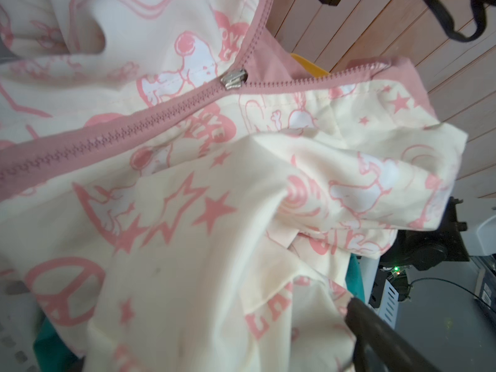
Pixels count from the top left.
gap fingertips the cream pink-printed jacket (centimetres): 11.2
